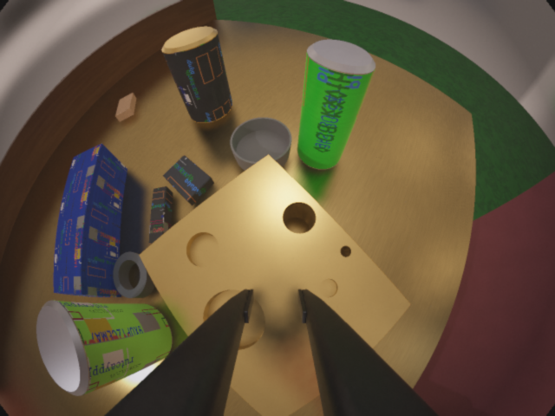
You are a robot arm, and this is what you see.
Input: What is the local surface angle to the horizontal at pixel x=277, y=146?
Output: 0°
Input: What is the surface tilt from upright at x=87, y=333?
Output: 0°
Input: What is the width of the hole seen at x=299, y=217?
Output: 3 centimetres
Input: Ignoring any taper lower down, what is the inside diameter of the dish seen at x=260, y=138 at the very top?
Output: 6 centimetres
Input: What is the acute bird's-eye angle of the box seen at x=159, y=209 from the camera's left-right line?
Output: 82°
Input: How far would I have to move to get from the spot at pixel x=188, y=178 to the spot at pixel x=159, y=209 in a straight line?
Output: 5 centimetres
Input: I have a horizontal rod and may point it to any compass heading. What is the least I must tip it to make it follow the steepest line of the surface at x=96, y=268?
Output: 90°
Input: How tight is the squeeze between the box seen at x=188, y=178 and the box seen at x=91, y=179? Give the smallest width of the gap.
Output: 7 centimetres
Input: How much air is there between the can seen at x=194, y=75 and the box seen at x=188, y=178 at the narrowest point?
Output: 6 centimetres
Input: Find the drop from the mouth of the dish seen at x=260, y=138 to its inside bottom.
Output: 2 centimetres
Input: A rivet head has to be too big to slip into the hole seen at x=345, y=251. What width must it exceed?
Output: 1 centimetre
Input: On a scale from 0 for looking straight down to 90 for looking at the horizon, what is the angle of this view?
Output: 22°
